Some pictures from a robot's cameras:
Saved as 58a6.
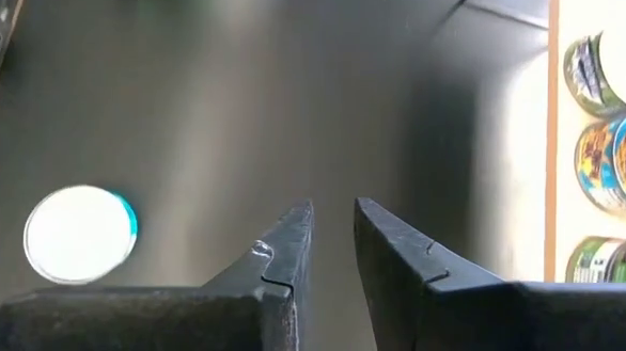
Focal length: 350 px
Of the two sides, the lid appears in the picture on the left.
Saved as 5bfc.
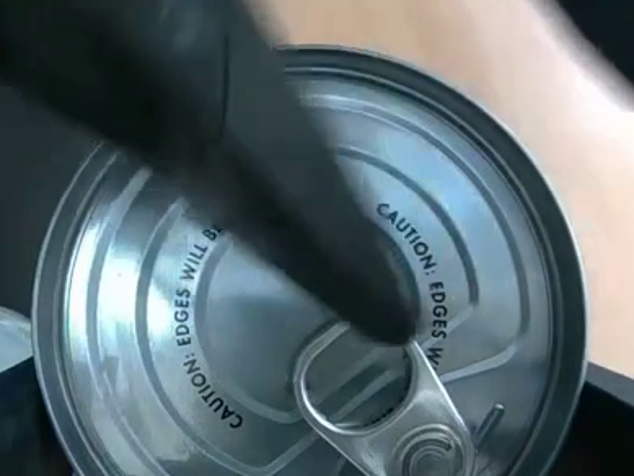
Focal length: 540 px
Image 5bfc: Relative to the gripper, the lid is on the left.
